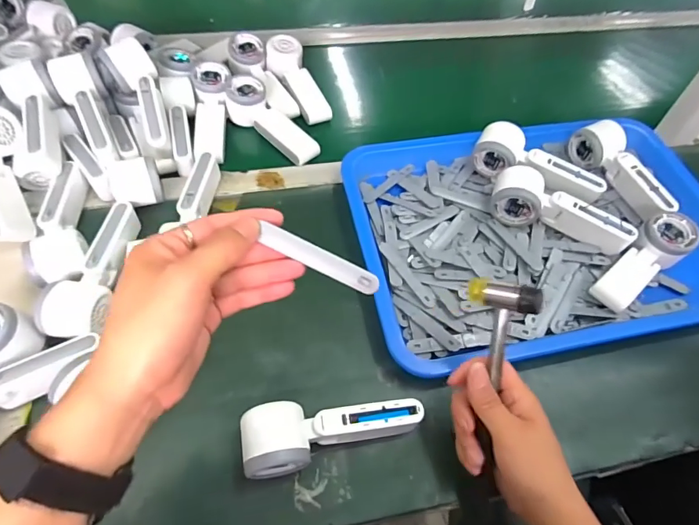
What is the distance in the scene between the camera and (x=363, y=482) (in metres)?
0.41

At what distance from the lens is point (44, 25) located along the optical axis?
0.73 metres

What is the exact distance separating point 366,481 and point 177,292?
280 millimetres

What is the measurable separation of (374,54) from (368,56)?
28 millimetres

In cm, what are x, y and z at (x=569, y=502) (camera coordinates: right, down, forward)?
(17.2, 18.7, 34.5)

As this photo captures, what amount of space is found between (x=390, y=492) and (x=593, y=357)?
0.874ft

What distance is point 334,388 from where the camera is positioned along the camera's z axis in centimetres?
47.5

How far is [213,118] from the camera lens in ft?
2.13

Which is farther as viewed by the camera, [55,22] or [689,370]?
[55,22]

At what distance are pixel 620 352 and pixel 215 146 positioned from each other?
57.5 centimetres

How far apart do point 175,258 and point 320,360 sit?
0.846 ft

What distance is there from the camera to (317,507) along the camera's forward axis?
0.40 m

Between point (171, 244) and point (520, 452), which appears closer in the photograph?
point (171, 244)

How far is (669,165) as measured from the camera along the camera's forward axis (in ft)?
2.07

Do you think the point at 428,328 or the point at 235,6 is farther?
the point at 235,6

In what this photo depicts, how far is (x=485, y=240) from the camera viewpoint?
1.830 ft

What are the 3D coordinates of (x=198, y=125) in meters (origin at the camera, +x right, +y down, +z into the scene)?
(-0.219, -0.198, 0.638)

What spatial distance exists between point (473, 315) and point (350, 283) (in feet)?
0.77

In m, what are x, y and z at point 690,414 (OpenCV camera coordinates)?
(0.348, 0.155, 0.450)

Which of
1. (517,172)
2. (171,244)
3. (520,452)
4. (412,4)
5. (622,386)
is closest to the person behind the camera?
(171,244)

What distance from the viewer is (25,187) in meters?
0.57

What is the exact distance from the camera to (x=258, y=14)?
3.614 feet

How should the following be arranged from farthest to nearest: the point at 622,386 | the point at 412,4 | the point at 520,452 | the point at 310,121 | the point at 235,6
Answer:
the point at 412,4 > the point at 235,6 > the point at 310,121 > the point at 622,386 > the point at 520,452
